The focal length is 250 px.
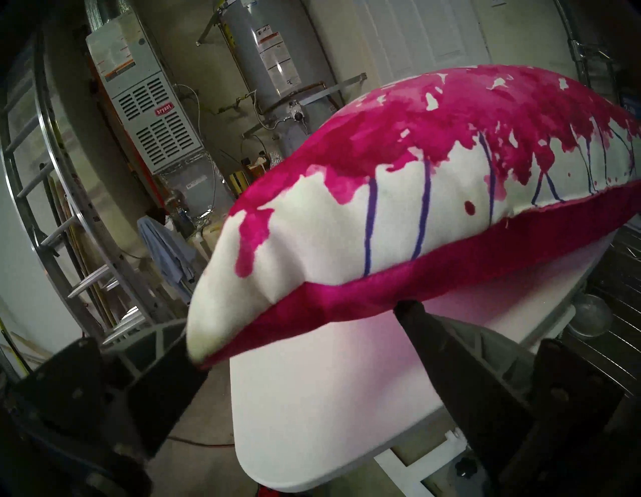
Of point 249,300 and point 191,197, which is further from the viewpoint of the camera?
point 191,197

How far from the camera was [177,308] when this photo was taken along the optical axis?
1.49 meters

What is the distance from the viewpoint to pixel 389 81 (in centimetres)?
140.2

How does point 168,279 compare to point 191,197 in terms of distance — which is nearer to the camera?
point 168,279

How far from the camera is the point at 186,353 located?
0.252 feet

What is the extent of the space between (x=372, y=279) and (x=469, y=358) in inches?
1.51

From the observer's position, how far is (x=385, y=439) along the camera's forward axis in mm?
142

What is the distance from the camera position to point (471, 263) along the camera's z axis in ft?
0.30

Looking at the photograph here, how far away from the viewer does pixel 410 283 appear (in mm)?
90

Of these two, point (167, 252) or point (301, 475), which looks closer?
point (301, 475)

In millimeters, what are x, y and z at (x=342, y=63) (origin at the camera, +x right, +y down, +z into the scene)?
(178, -1340, 1637)

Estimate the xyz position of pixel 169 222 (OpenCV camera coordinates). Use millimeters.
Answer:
(-969, -157, 1516)

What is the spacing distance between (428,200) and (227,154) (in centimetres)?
221.1

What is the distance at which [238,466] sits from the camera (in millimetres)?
769

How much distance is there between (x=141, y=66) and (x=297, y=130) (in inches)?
41.19

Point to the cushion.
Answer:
(381,208)

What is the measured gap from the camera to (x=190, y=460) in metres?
0.83

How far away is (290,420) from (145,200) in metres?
2.00
